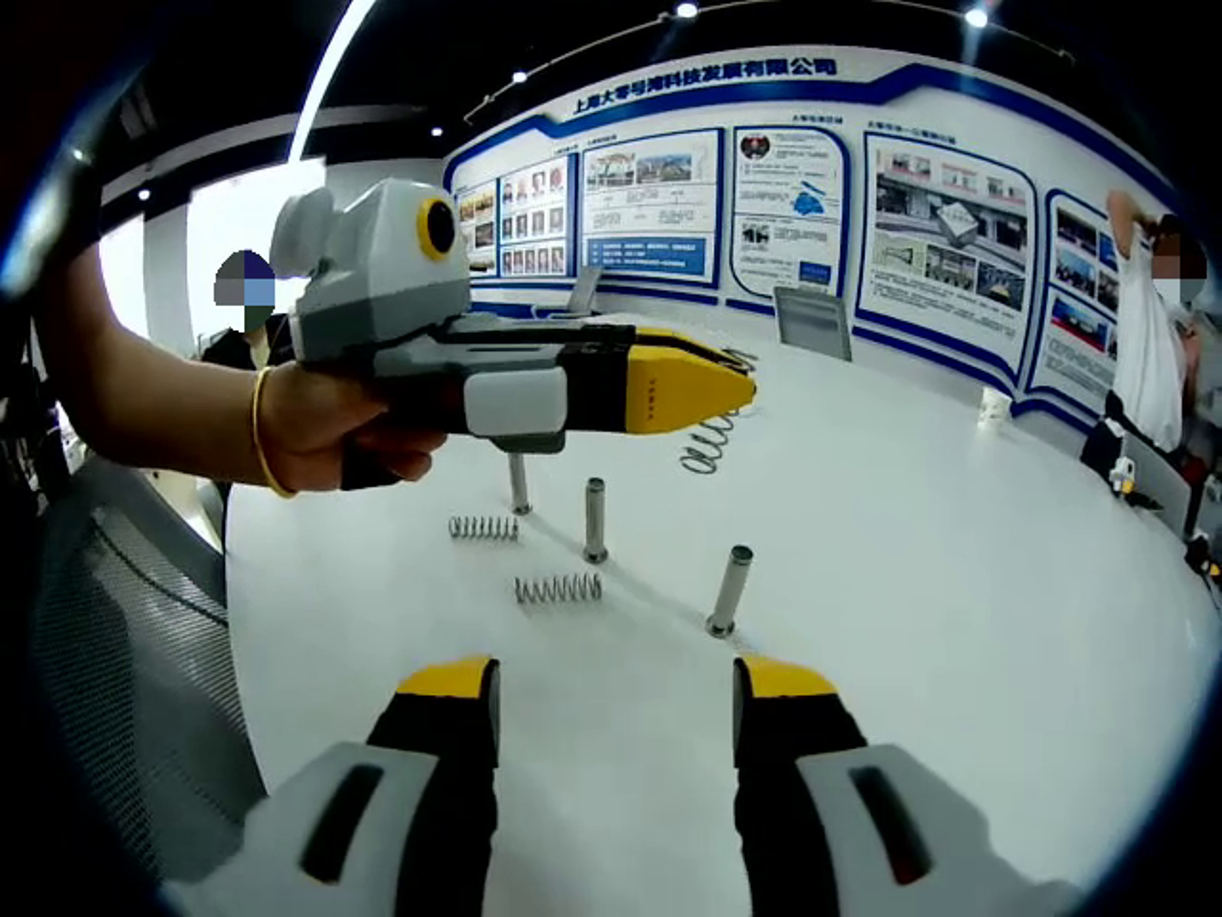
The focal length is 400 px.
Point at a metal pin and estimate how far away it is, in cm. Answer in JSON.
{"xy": [718, 625], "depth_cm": 20.6}
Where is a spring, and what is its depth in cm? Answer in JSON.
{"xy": [583, 587], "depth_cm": 23.4}
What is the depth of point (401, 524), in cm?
28.6
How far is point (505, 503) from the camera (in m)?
0.317
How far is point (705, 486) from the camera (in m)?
0.349
